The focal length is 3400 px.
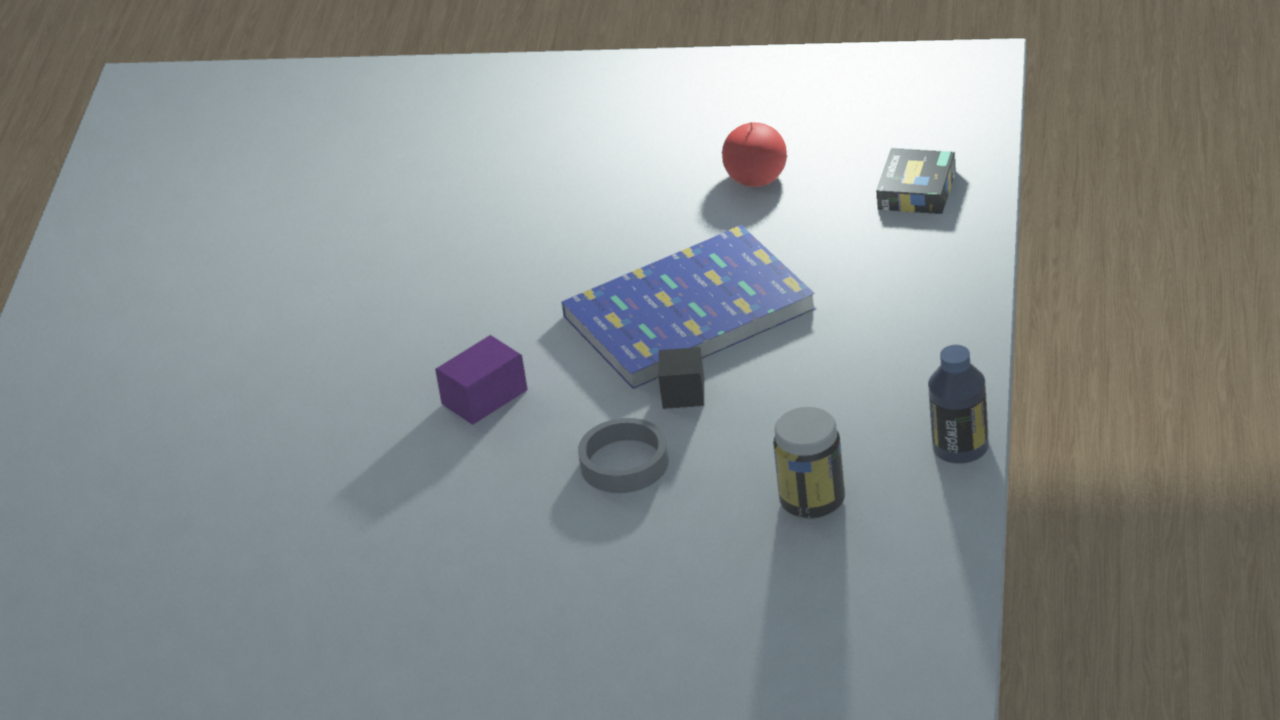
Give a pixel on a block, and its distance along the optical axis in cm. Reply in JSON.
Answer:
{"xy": [481, 379], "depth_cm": 357.2}

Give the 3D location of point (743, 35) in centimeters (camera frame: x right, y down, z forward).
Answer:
(17.2, -54.0, 565.9)

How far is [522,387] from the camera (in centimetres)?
362.0

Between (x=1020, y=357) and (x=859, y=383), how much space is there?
1377 millimetres

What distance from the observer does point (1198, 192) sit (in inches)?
204.09

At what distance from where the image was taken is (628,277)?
3731 mm

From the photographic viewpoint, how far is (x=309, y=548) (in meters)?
3.47

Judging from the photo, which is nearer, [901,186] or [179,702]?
[179,702]

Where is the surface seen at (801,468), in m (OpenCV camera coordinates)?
(0.160, 0.108, 3.372)

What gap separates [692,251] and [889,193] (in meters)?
0.23

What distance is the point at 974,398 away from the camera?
3.41 meters

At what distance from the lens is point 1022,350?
16.178 ft

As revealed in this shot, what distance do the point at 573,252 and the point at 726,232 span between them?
0.18 metres

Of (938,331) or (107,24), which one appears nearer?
(938,331)

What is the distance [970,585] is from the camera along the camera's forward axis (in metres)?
3.32

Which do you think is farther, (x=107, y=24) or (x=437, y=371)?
(x=107, y=24)

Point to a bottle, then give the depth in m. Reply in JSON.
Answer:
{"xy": [958, 407], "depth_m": 3.415}

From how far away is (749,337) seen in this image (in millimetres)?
3659

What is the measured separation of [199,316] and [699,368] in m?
0.61
